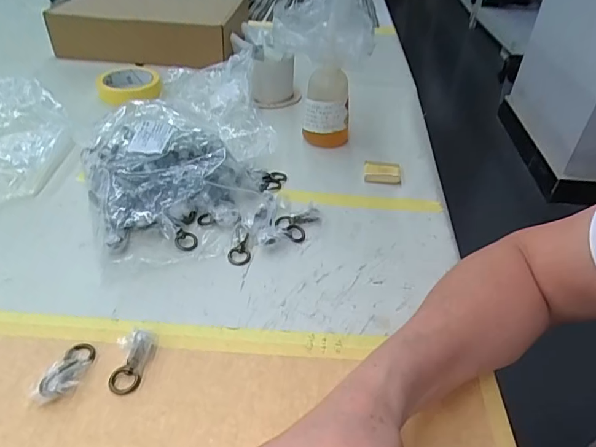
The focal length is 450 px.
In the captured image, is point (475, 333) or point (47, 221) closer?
point (475, 333)

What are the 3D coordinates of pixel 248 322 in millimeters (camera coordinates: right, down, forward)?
(-44, 87, 397)

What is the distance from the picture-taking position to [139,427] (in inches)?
12.66

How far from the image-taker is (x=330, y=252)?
0.46 meters

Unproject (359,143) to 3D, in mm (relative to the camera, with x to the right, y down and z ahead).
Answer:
(95, -123, 696)

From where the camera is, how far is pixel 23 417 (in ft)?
1.06

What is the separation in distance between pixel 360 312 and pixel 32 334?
0.28 meters

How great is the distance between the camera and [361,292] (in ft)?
1.40

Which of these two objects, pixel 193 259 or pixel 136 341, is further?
pixel 193 259

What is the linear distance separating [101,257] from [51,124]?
28.1 centimetres

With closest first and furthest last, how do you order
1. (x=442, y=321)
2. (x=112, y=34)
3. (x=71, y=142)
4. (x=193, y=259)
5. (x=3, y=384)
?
(x=442, y=321) < (x=3, y=384) < (x=193, y=259) < (x=71, y=142) < (x=112, y=34)

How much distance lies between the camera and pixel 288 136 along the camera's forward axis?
63.1cm

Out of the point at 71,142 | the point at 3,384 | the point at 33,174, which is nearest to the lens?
the point at 3,384

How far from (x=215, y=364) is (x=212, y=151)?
0.26 metres

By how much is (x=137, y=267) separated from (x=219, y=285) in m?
0.08

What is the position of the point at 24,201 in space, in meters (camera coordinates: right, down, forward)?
(-0.313, -0.026, 0.515)

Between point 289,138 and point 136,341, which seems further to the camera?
point 289,138

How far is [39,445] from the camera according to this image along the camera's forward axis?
0.31m

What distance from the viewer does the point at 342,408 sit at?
0.24 m

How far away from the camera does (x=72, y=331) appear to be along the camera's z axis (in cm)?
38.0

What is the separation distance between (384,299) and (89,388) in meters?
0.26

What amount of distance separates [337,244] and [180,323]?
179 mm

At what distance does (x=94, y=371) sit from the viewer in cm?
35.3
